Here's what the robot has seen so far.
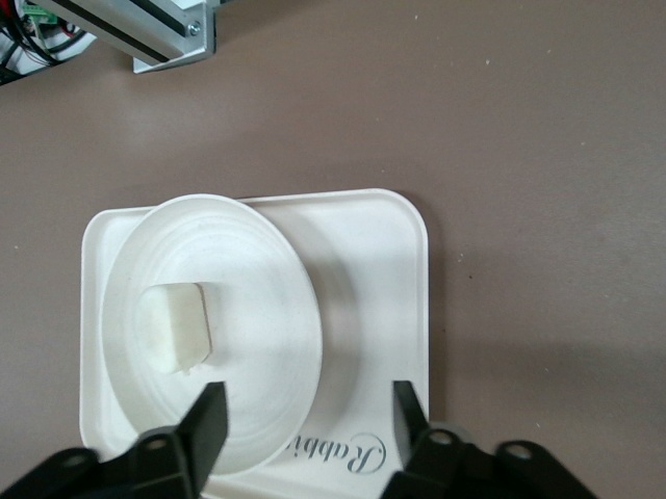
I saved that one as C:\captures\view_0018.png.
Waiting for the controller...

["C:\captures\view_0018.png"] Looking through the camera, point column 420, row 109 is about 9.9 inches away.
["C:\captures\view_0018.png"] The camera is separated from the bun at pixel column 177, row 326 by 10.9 inches.
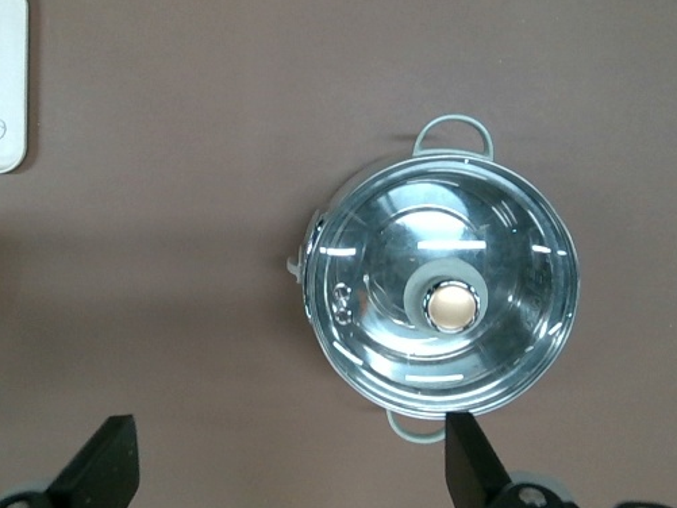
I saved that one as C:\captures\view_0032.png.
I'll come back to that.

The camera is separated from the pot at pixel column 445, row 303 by 16.6 inches.
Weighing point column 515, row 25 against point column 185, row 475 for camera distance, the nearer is point column 515, row 25.
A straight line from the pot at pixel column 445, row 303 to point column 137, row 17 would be 17.9 inches long.
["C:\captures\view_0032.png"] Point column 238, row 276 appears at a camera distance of 23.8 inches.
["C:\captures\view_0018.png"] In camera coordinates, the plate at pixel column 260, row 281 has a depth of 11.4 inches.
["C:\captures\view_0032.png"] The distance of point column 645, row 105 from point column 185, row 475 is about 26.8 inches.
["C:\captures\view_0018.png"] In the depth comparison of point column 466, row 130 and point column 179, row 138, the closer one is point column 466, row 130.
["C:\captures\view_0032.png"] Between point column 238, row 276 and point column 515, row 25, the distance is 16.2 inches.
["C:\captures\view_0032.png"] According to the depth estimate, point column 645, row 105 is 22.2 inches from the camera.
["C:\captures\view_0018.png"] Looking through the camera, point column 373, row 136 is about 10.4 inches away.
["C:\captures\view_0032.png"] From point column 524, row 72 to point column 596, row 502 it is 20.1 inches.
